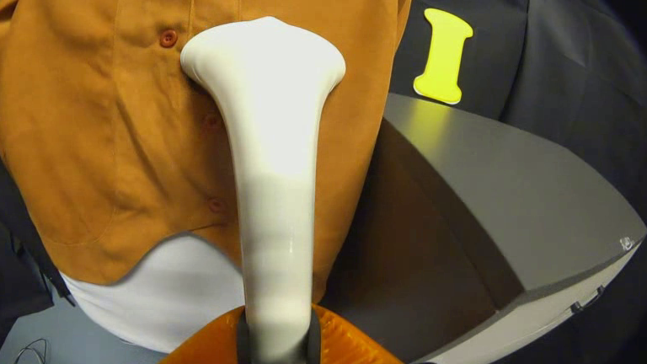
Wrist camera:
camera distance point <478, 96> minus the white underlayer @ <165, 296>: 47.0 centimetres
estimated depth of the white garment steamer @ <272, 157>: 11.9 centimetres
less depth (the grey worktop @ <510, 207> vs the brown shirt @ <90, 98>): the grey worktop
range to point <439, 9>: 53.5 centimetres
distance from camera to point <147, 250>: 21.8 centimetres
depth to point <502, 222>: 9.9 centimetres
